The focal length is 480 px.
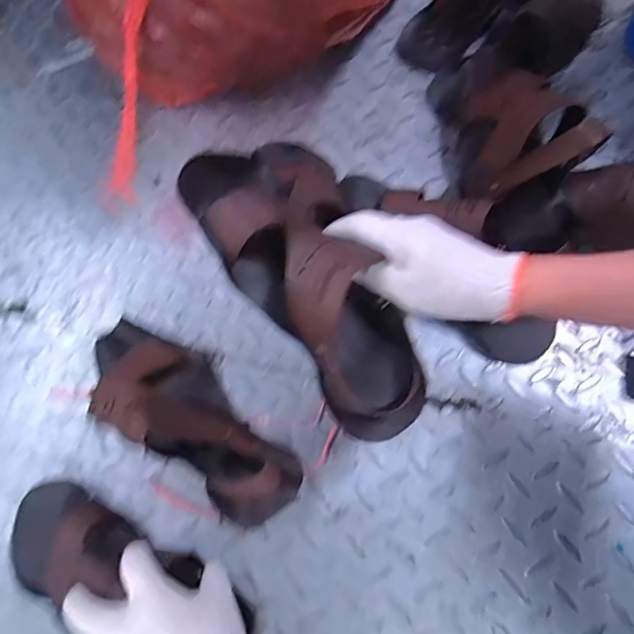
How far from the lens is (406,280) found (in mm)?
347

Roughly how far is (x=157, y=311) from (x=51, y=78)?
381 mm

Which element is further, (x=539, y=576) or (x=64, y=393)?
(x=64, y=393)

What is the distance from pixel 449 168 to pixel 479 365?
0.805ft

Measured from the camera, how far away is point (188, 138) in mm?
610

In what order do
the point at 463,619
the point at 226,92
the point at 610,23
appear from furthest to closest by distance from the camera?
the point at 610,23 > the point at 226,92 > the point at 463,619

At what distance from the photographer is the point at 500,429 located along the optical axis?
0.47 metres

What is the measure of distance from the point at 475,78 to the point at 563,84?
6.82 inches

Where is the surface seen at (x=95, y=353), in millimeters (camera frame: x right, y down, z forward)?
(-237, 39, 514)

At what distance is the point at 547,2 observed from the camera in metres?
0.59

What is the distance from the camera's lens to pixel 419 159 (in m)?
0.58

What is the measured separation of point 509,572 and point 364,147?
0.48 metres

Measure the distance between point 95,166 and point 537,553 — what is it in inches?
25.67

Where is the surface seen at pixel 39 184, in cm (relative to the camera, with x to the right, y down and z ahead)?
(-35.1, -16.7, 60.7)

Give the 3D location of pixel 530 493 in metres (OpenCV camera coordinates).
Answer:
(0.201, 0.166, 0.452)

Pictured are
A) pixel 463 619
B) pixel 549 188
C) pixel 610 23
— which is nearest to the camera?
pixel 463 619

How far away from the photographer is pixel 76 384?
50.3 centimetres

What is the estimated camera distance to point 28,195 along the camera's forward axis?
0.60 m

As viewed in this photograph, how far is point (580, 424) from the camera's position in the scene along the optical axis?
0.47 meters

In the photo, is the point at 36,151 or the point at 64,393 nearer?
the point at 64,393

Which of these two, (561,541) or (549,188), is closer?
(561,541)

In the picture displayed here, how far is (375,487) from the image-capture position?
0.46m

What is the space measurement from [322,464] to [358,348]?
0.14 meters
